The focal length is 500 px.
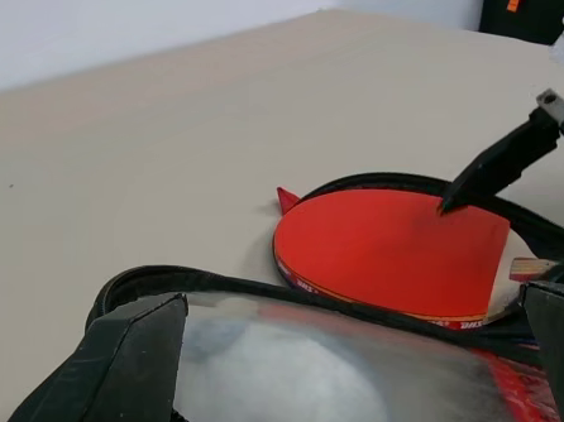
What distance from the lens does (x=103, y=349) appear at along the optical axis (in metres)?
0.070

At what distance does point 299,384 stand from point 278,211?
20.4 cm

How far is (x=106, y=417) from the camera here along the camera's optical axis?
0.210 feet

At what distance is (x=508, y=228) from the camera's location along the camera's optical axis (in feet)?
0.998

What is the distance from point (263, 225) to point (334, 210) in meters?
0.052

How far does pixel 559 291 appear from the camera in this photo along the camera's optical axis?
0.088 metres

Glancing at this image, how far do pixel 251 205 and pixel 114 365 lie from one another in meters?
0.305

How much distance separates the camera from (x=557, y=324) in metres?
0.088

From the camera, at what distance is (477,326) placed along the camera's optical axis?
0.800 ft

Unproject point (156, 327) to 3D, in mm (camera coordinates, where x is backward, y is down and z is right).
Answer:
(-85, 20, -21)

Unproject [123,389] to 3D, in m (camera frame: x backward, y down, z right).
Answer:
(-0.069, 0.026, -0.023)

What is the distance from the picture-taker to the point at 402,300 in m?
0.260

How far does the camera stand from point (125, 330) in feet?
0.242

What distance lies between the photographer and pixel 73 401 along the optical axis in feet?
0.203

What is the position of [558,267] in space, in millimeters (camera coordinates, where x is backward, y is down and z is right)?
(-206, 24, 120)
